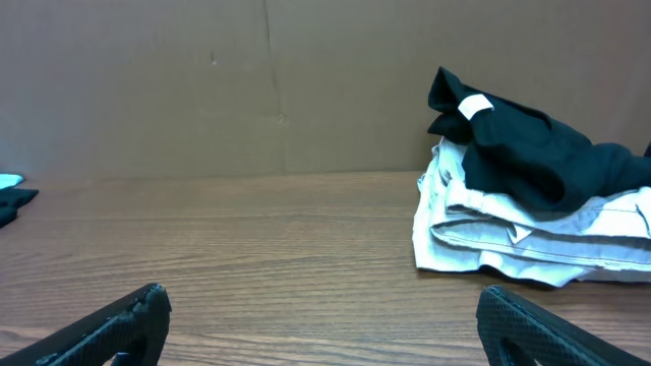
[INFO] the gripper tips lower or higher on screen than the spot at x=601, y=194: Lower.
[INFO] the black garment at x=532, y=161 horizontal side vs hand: Right.
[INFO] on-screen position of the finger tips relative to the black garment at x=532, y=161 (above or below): Below.
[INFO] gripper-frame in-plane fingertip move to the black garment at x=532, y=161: Right 19 cm and down 4 cm.
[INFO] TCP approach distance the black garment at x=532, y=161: 21 cm.
